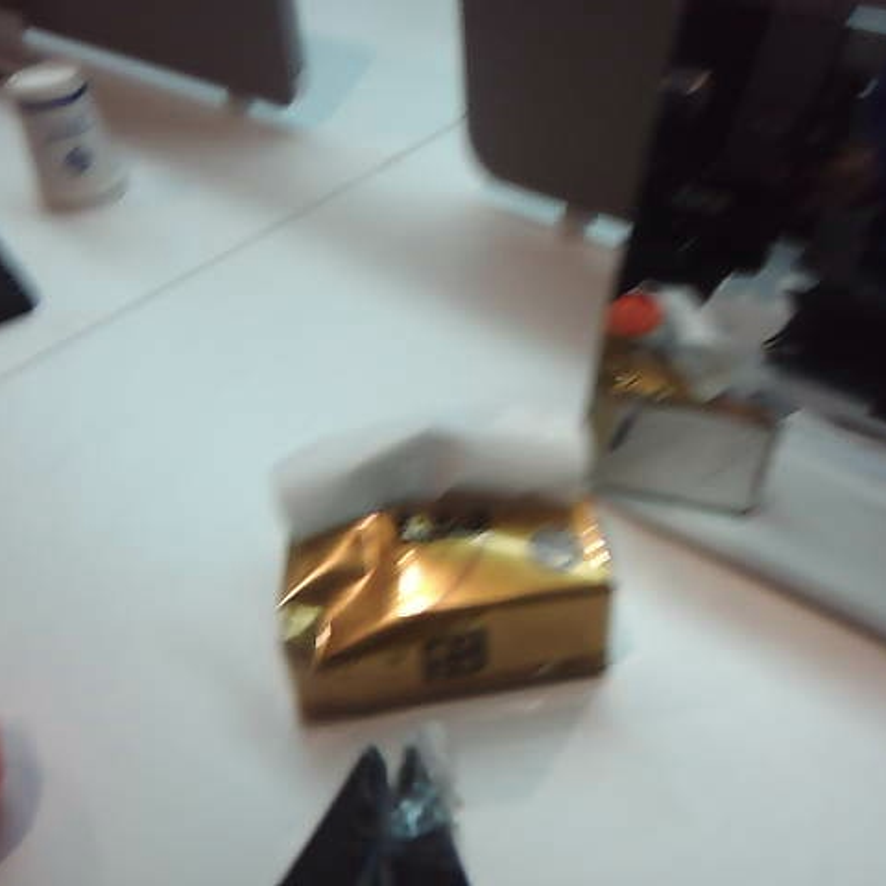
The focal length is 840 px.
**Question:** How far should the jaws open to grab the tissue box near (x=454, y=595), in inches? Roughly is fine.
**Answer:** 3

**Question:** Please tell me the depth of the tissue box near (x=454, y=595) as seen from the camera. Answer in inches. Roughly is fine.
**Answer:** 13

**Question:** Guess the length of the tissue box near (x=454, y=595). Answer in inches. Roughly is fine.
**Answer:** 5

